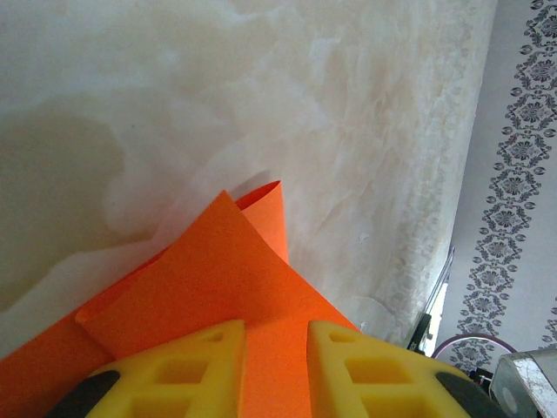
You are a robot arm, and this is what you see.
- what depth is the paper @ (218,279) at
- It's roughly 3.2 inches from the lens.
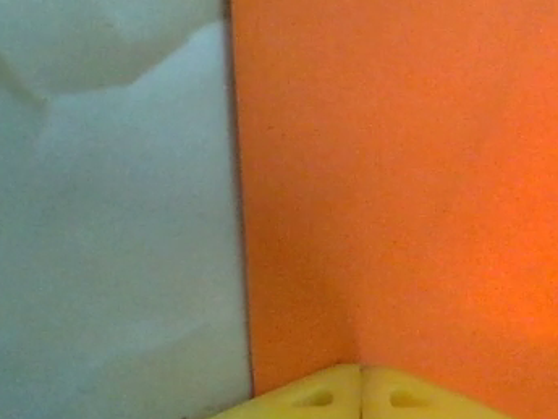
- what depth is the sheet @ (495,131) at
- It's roughly 3.7 inches from the lens.
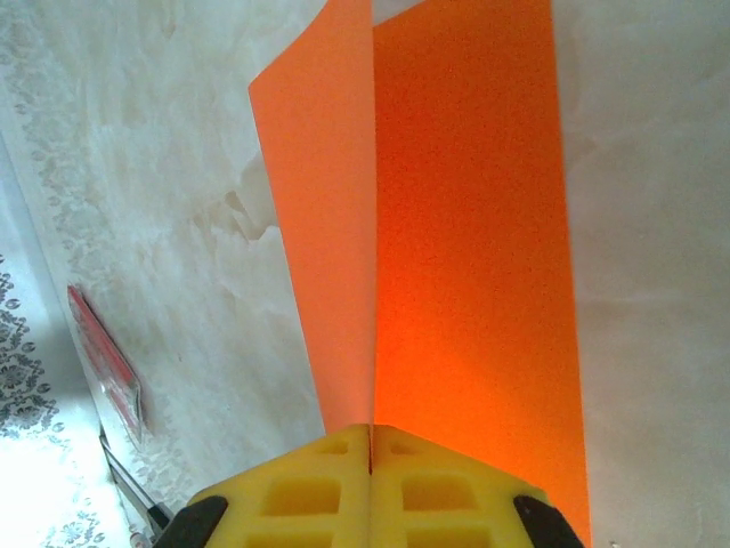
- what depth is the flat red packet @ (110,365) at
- It's roughly 16.3 inches from the lens.
